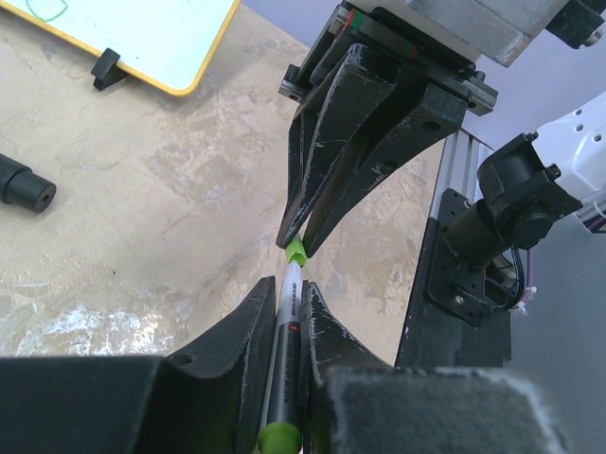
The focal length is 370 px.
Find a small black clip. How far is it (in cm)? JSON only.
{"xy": [106, 68], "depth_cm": 35.4}
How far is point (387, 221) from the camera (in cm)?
44.2
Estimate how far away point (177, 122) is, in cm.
39.0
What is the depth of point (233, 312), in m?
0.104
